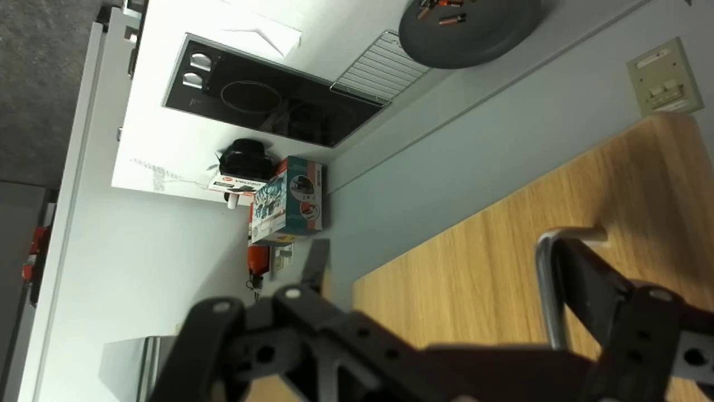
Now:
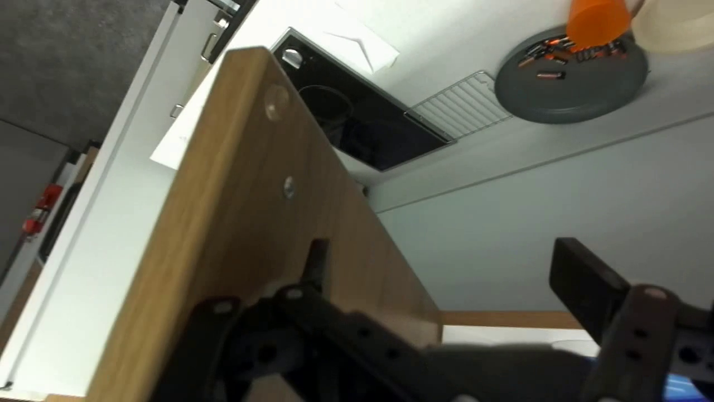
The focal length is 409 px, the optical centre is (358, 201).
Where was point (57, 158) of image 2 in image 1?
[38, 201]
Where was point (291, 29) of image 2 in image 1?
[188, 34]
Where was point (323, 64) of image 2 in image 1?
[233, 60]
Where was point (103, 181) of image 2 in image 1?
[72, 218]
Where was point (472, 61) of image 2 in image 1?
[373, 23]
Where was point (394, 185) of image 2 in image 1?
[348, 157]
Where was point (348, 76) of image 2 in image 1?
[262, 65]
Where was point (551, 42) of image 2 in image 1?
out of view
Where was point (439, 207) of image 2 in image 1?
[391, 170]
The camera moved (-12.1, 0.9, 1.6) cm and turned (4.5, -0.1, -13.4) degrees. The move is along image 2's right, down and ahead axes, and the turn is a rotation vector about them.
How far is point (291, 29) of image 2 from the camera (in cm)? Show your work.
Match in image 1: (188, 34)
Lens distortion: small
With the camera's turn undone = (188, 34) rotated by (-4.5, 0.1, 13.4) degrees = (232, 37)
Shift in x = 232 - 291 = -59 px
Pixels from centre = 232 - 358 = -126 px
Depth = (focal length · move right - pixels from centre · move ahead) / shift = (409 · (-12.1) - (-126) · 1.6) / (-59) = (-4948.9 - (-201.6)) / (-59) = -4747.3 / (-59) = 80.5 cm
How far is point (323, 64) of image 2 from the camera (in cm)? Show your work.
Match in image 1: (233, 60)
Lens distortion: small
With the camera's turn undone = (233, 60) rotated by (-4.5, 0.1, 13.4) degrees = (268, 71)
Shift in x = 268 - 323 = -55 px
Pixels from centre = 268 - 358 = -90 px
Depth = (focal length · move right - pixels from centre · move ahead) / shift = (409 · (-12.1) - (-90) · 1.6) / (-55) = (-4948.9 - (-144)) / (-55) = -4804.9 / (-55) = 87.4 cm
